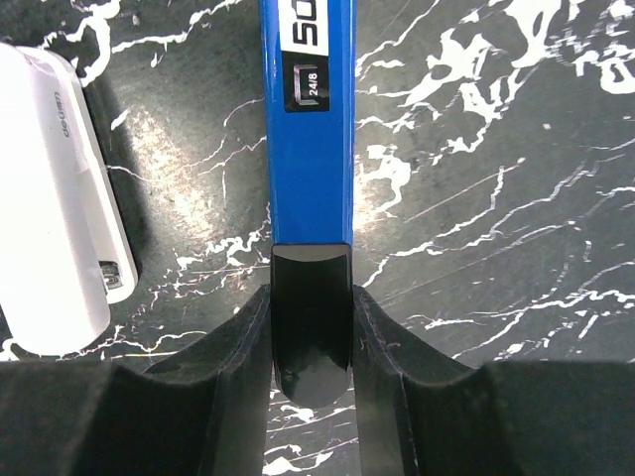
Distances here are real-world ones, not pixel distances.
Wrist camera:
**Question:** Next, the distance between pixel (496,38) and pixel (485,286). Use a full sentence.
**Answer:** Taking depth into account, pixel (496,38) and pixel (485,286) are 4.7 in apart.

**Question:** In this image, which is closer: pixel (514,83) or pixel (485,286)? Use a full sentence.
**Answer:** Between pixel (514,83) and pixel (485,286), the one closer to the camera is pixel (514,83).

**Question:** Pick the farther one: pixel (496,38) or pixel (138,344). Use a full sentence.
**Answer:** In this photo, of pixel (496,38) and pixel (138,344), the more distant one is pixel (138,344).

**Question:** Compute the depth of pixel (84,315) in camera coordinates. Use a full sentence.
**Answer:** Pixel (84,315) sits 5.4 in from the camera.

